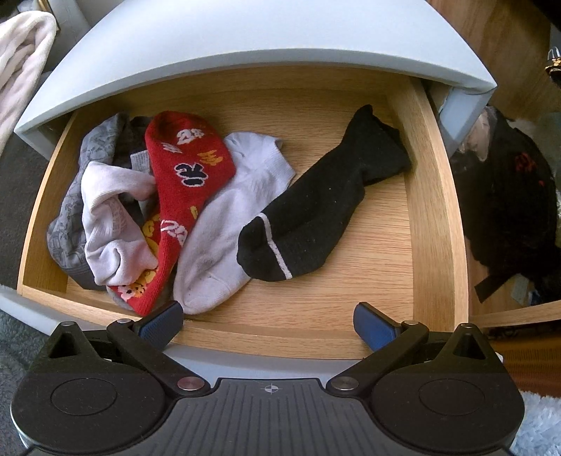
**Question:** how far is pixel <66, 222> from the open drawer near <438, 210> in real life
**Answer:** 291 millimetres

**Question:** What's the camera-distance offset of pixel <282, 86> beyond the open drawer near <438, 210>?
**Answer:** 99 millimetres

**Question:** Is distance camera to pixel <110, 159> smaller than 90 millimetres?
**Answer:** no

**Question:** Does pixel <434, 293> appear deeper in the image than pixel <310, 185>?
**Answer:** no

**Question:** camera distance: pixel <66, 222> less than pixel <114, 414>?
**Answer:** no

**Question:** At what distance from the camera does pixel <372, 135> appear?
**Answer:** 191 millimetres

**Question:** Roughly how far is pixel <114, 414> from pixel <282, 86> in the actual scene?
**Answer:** 304 millimetres

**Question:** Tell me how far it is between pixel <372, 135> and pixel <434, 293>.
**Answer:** 134 millimetres

